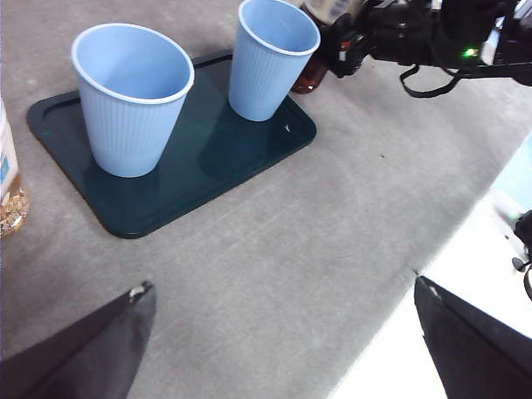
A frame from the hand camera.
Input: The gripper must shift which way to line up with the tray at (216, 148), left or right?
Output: Left
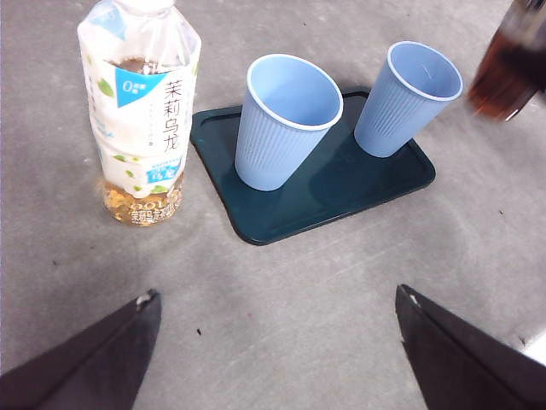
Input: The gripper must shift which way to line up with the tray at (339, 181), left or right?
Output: Right
